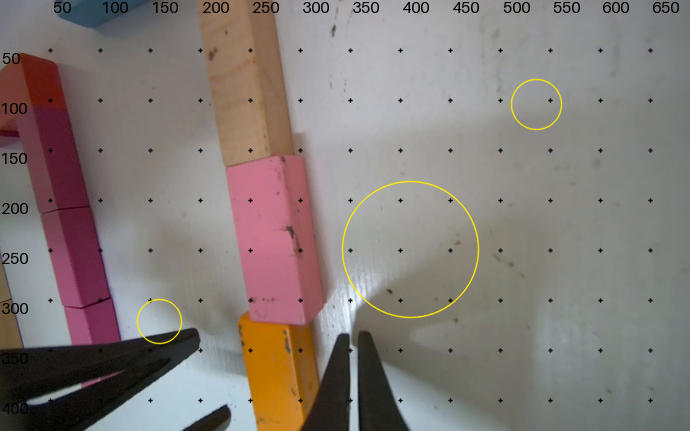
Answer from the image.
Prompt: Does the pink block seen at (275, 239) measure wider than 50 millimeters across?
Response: No

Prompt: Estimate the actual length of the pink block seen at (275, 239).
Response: About 60 millimeters

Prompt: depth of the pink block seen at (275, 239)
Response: About 91 millimeters

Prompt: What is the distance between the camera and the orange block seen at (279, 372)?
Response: About 101 millimeters

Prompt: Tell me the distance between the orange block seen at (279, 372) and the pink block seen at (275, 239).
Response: About 54 millimeters

